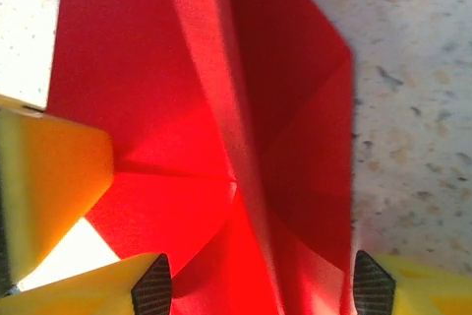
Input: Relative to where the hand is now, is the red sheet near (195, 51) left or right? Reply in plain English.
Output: To reach the red sheet near (195, 51), the hand has to go left.
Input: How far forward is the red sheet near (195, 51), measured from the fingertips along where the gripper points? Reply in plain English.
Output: Along the gripper's pointing direction, the red sheet near (195, 51) lies ahead of the fingertips by 1.6 inches.
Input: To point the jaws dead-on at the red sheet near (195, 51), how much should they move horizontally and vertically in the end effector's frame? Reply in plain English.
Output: The sideways and vertical offset from the gripper's axis to the red sheet near (195, 51) is 0.8 inches to the left and 1.7 inches up.
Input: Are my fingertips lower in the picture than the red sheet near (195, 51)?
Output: Yes.
